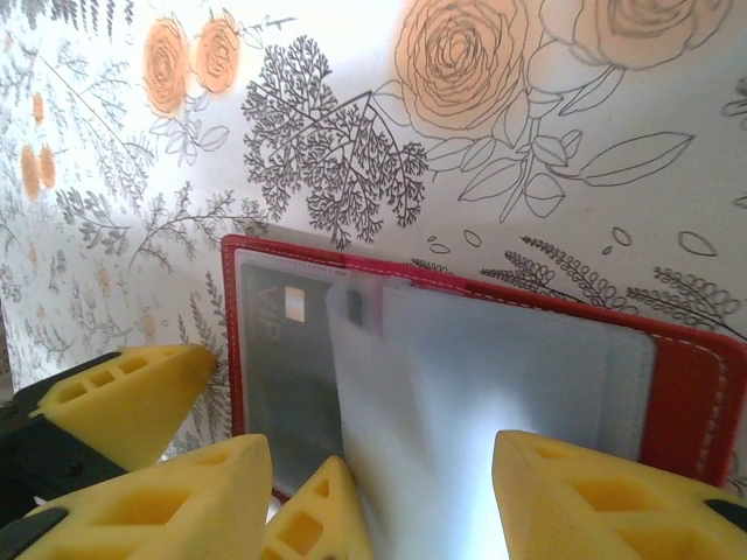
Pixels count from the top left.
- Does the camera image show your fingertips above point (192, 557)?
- yes
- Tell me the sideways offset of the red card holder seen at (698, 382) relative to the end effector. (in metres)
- 0.060 m to the right
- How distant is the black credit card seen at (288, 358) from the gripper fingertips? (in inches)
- 2.8 in
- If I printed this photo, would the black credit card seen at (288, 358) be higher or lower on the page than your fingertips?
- higher
